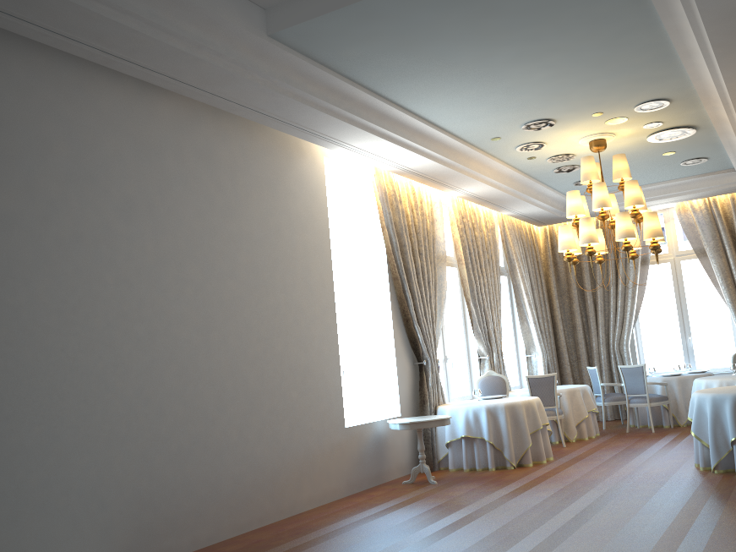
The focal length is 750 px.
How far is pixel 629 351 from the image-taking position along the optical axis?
14.5 meters

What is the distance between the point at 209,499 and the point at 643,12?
229 inches

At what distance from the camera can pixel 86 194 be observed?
240 inches

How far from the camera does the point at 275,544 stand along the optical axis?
6.53 m

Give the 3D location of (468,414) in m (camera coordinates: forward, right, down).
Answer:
(9.83, 1.32, 1.81)

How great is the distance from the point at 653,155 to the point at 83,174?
29.0ft

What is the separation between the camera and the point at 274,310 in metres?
7.98

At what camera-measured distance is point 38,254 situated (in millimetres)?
5636

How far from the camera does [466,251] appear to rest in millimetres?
12357

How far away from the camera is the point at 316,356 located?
8.53 meters

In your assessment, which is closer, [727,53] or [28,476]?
[28,476]

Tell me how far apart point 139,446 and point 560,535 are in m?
3.46

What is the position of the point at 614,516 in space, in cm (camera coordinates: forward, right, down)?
(641, 211, 205)

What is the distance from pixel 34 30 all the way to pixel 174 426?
11.1 feet

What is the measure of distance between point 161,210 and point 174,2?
6.31 ft

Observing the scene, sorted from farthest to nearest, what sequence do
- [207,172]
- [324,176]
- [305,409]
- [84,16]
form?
[324,176] → [305,409] → [207,172] → [84,16]

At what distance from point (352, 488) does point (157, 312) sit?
352 centimetres

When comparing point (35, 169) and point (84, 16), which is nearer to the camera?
point (84, 16)

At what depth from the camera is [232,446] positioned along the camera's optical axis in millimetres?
7162

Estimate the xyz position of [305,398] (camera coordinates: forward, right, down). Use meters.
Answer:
(8.25, -0.68, 1.34)

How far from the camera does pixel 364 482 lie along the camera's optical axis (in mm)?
9036

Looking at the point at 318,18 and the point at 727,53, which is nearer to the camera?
the point at 318,18

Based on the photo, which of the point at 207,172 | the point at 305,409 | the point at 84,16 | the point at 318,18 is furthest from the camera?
the point at 305,409
